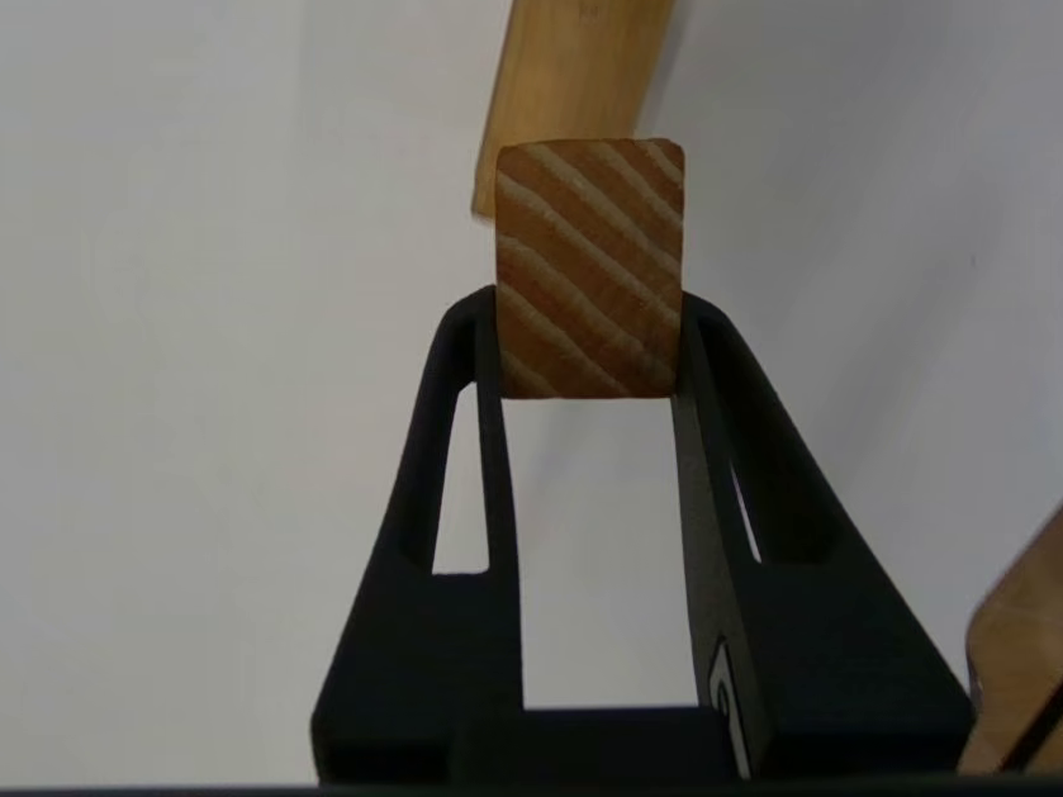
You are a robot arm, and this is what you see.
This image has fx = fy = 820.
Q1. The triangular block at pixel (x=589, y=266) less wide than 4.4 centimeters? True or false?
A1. true

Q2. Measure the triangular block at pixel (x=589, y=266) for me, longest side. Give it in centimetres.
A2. 3.5

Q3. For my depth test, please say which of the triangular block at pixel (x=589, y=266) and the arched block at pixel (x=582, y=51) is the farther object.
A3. arched block

